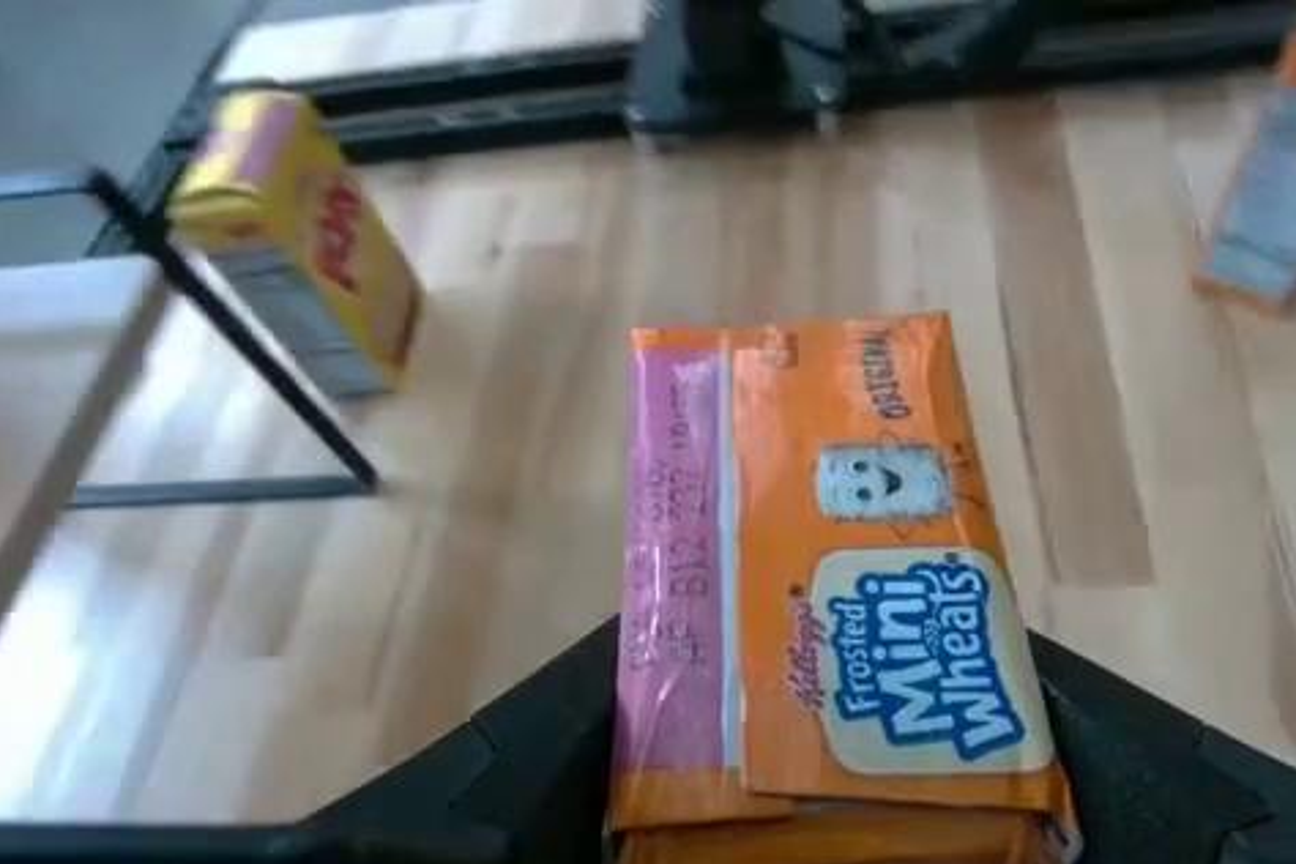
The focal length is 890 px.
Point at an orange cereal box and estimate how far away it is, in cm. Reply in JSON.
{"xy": [846, 824], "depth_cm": 7.5}
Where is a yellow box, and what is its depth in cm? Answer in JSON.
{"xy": [274, 209], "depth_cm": 36.6}
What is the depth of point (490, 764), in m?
0.067
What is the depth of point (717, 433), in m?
0.102
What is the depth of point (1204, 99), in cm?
47.3
